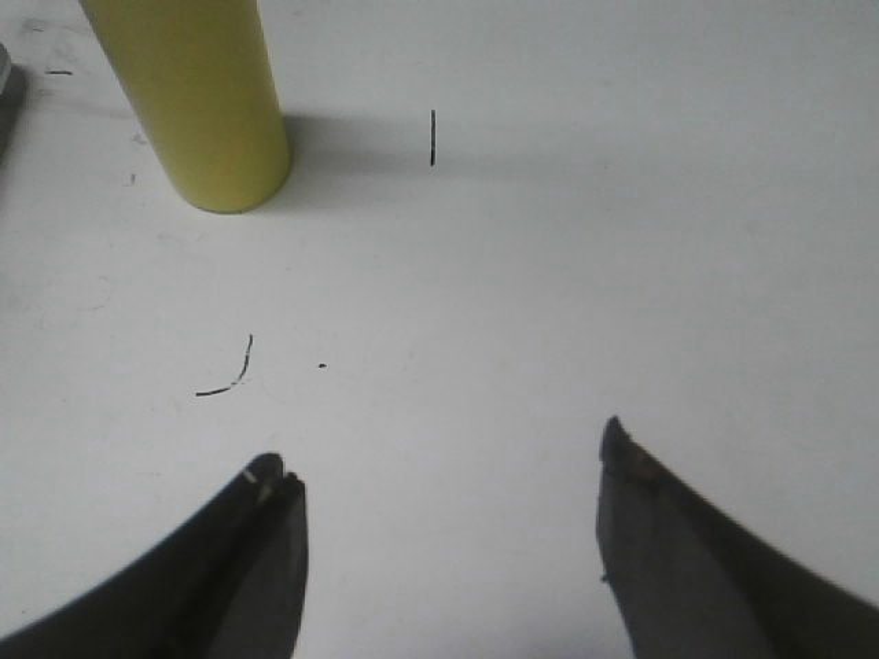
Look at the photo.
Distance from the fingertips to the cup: 21 centimetres.
